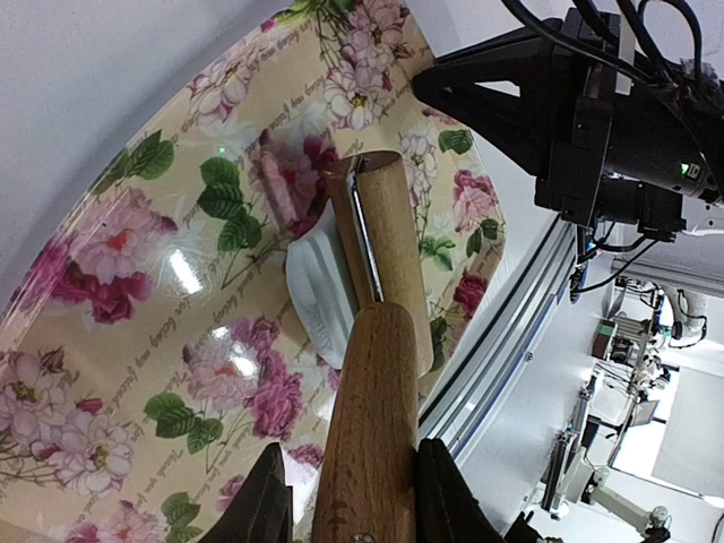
How far does pixel (155, 55) lie from the point of view of this shot? No need to be exact. Reply in plain English.
=> About 10 cm from the camera.
From where this photo was taken, how far away is pixel (158, 220)? No need to be exact. Reply in plain English.
=> 11 cm.
Length of the straight line joining pixel (155, 55) and pixel (286, 405)? No need to be exact. Reply in plain English.
=> That's roughly 15 cm.
Depth of pixel (257, 264) from the viewer? No need to be exact. Reply in plain English.
=> About 14 cm from the camera.
From the camera's viewpoint, is pixel (119, 467) closer in than pixel (629, 488)?
=> Yes.
i need the depth for pixel (631, 61)
No need to be exact. Reply in plain English.
=> The camera is 10 cm from pixel (631, 61).
Quick one: depth of pixel (286, 405)? No need to be exact. Reply in plain English.
=> The camera is 16 cm from pixel (286, 405).
